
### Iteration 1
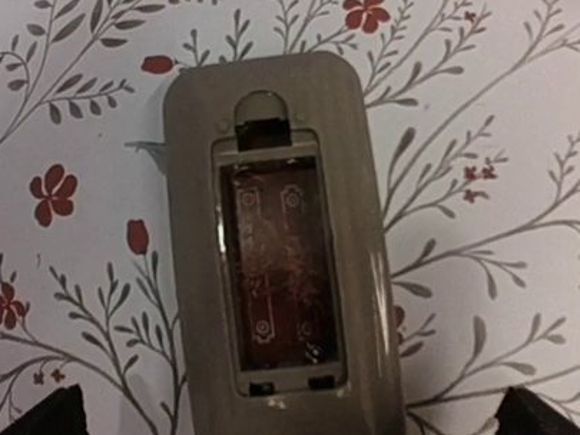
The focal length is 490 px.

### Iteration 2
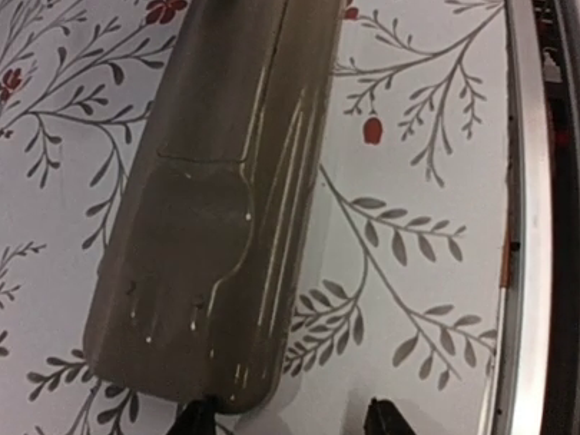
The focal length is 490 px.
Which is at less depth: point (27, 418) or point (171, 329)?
point (171, 329)

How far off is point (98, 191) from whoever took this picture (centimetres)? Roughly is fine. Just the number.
14

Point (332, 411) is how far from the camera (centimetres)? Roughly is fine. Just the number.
11

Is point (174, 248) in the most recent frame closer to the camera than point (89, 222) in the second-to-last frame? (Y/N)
Y

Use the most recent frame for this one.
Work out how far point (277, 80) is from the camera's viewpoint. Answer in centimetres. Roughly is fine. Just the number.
12

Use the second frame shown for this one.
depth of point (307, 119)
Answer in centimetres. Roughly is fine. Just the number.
12

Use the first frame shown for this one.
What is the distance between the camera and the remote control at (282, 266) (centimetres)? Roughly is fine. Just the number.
10

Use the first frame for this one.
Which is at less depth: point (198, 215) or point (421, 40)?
point (198, 215)

